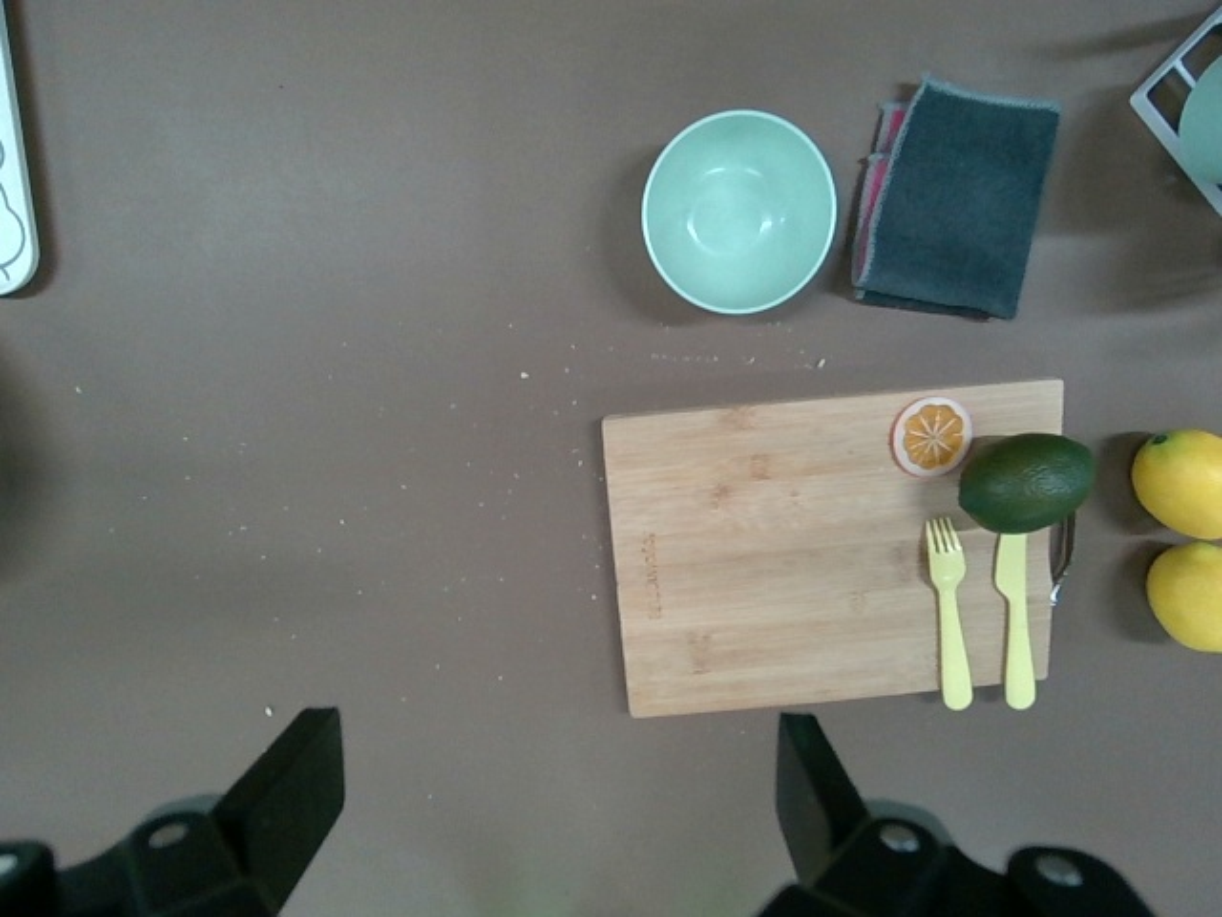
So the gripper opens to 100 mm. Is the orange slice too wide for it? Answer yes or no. No
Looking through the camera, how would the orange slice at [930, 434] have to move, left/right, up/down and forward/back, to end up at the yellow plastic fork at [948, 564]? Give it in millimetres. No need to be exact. Right by 19 mm, then down by 94 mm, then forward by 14 mm
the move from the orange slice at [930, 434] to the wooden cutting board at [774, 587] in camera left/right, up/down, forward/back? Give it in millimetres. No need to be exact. Left by 106 mm, then down by 113 mm, then forward by 28 mm
